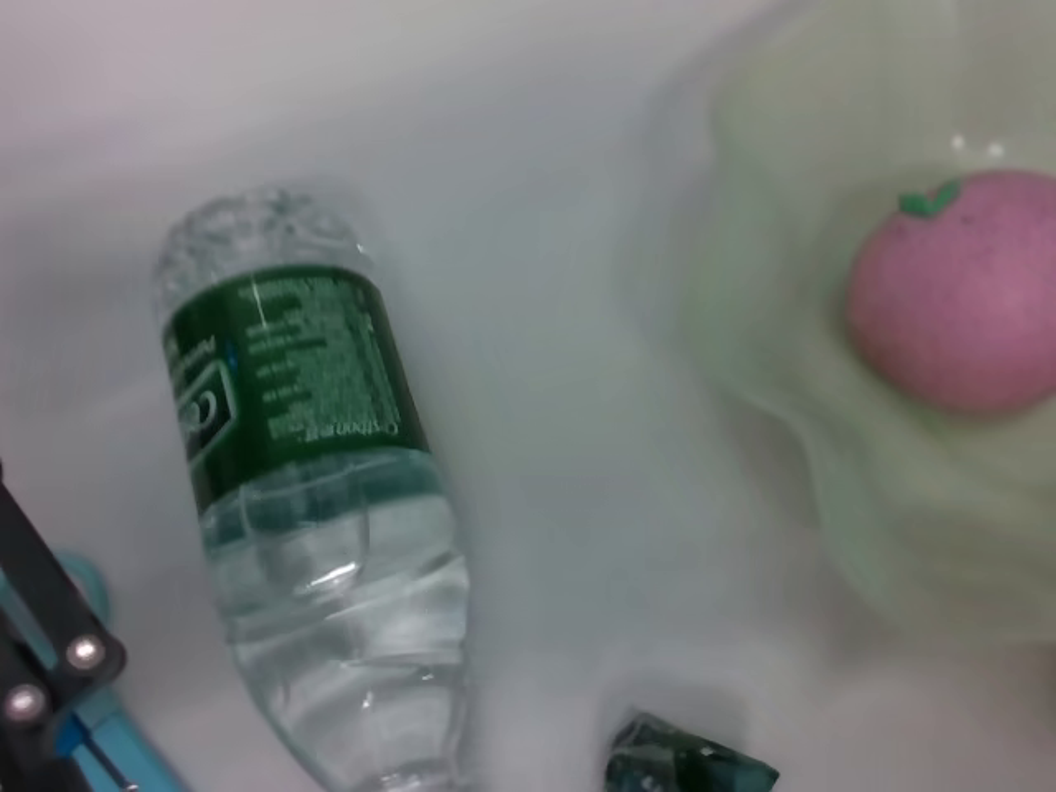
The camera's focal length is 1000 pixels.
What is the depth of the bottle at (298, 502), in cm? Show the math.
Actual span ≈ 5.8 cm
Edges: (199, 523), (440, 473)
Span in pixels = √((440 − 199)² + (523 − 473)²) = 246 px
Depth = focal length × actual span ÷ span in pixels = 1000 × 5.8 ÷ 246 = 23.6 cm
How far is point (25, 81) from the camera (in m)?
0.351
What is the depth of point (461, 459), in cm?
29.0
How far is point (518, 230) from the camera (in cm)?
31.9
